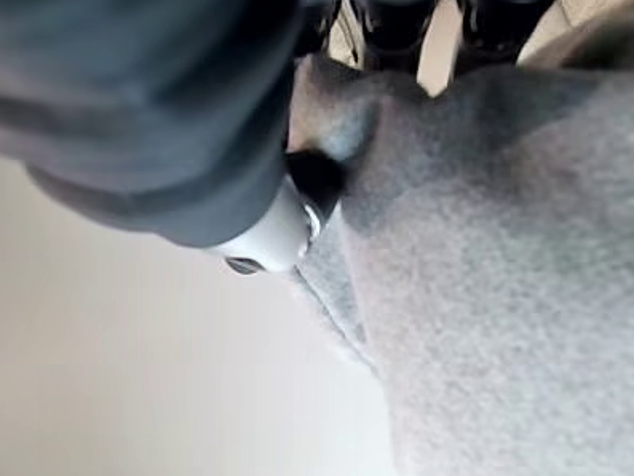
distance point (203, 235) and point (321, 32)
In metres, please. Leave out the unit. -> 0.053
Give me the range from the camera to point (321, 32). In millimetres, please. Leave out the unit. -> 108
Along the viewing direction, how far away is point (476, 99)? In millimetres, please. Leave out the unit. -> 106
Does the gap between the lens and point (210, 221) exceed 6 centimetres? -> yes
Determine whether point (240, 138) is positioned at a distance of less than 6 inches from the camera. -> yes
